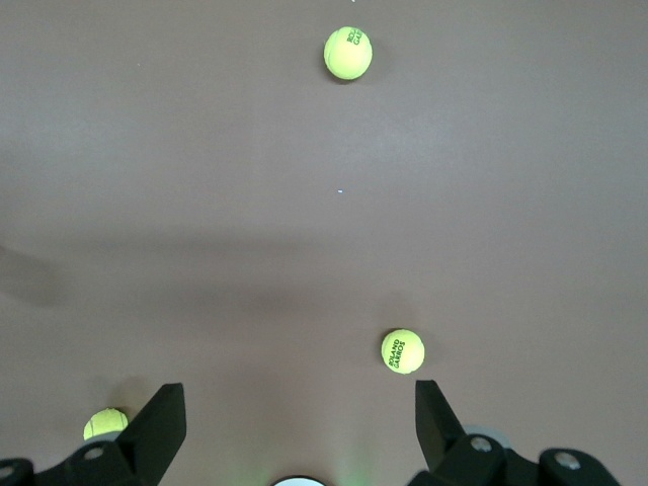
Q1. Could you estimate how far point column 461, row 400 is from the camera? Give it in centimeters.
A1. The depth is 68.1 cm.

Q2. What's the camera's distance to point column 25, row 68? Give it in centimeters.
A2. 59.9 cm or so.

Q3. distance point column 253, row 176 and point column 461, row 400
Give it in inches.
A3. I get 20.5 in.

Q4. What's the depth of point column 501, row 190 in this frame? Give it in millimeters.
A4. Around 619 mm.

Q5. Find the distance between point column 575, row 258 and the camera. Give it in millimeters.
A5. Approximately 635 mm.

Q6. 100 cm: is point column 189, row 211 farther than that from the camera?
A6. No

